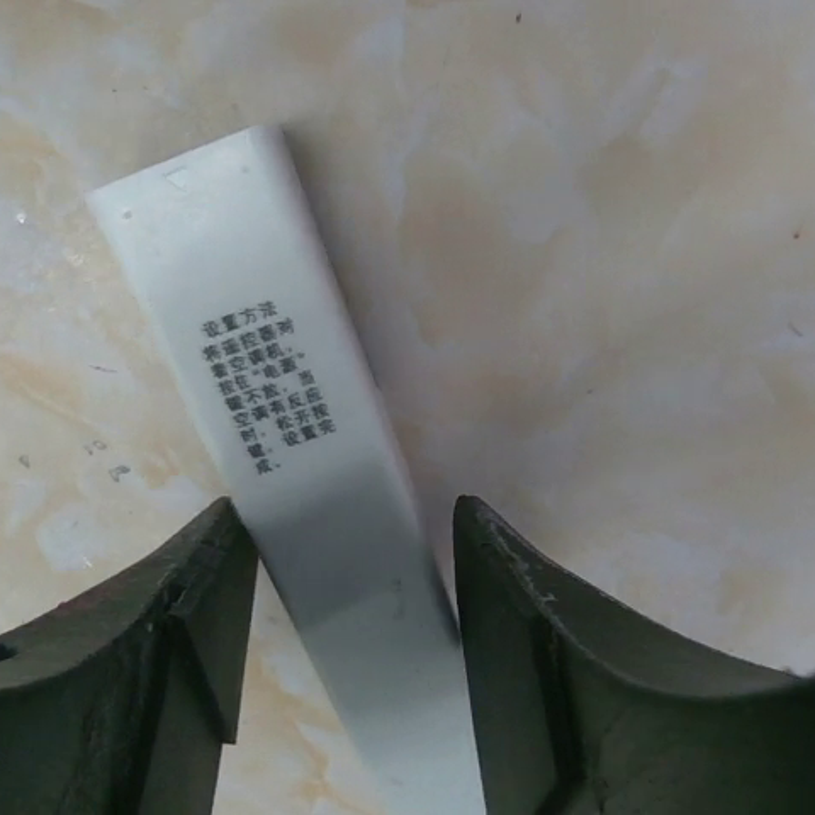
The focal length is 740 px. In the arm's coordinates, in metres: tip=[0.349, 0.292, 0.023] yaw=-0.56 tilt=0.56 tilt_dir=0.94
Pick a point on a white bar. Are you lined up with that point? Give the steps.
White bar: at (206, 221)
Going straight down, the gripper lands at: (349, 513)
Offset right in the picture ≈ -0.021 m
Offset up in the picture ≈ 0.059 m
Picture right, in the arm's axes = (cos(yaw), sin(yaw)) = (cos(-0.56), sin(-0.56)) = (0.847, -0.531)
Picture up, in the arm's axes = (-sin(yaw), cos(yaw)) = (0.531, 0.847)
Move = offset right · picture right + offset up · picture up = -0.021 · (0.847, -0.531) + 0.059 · (0.531, 0.847) = (0.014, 0.061) m
Goal = tip + move = (0.349, 0.292) + (0.014, 0.061) = (0.363, 0.353) m
Length of the move = √(0.014² + 0.061²) = 0.063 m
Lined up (within 0.02 m)? 0.063 ≥ 0.02, so no
